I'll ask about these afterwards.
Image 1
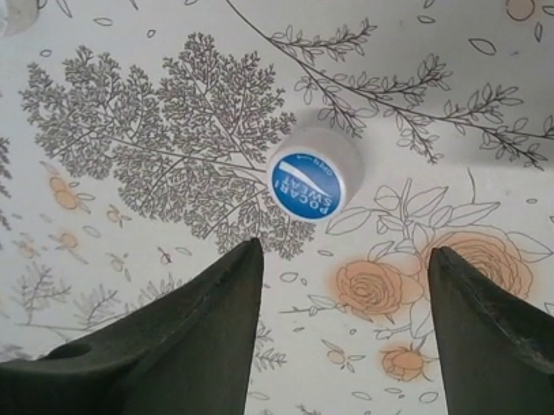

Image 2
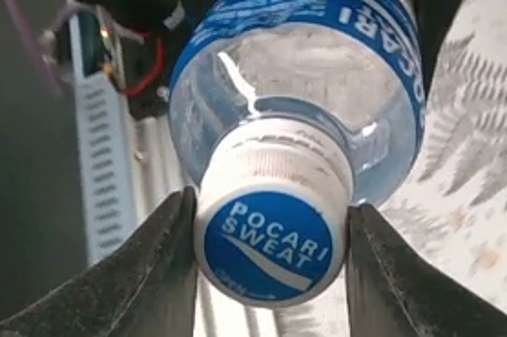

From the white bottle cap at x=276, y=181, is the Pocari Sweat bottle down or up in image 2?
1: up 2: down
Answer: 1: up
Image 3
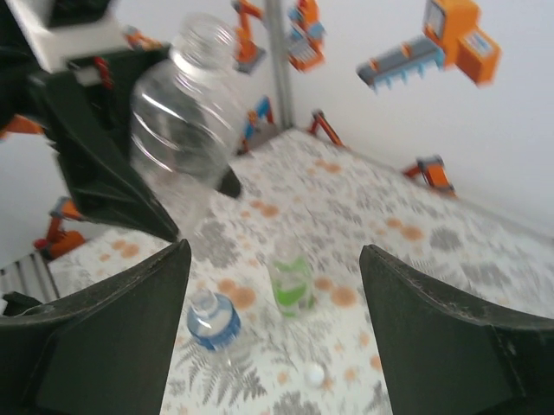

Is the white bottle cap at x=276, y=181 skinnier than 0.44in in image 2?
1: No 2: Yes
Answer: 1: No
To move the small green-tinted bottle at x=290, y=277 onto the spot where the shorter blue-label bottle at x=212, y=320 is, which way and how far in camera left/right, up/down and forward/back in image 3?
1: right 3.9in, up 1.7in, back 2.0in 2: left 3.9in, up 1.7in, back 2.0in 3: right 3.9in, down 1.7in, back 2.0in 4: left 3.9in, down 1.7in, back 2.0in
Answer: 4: left 3.9in, down 1.7in, back 2.0in
